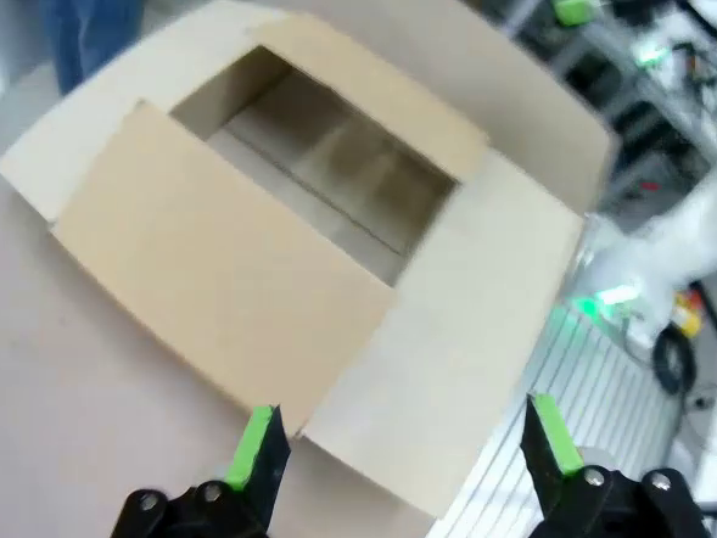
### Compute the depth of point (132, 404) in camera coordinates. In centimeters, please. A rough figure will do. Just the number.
35

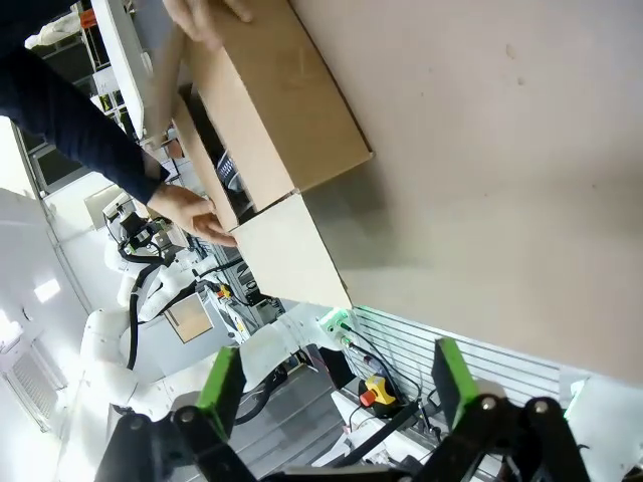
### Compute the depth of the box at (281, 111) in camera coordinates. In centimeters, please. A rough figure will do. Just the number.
33

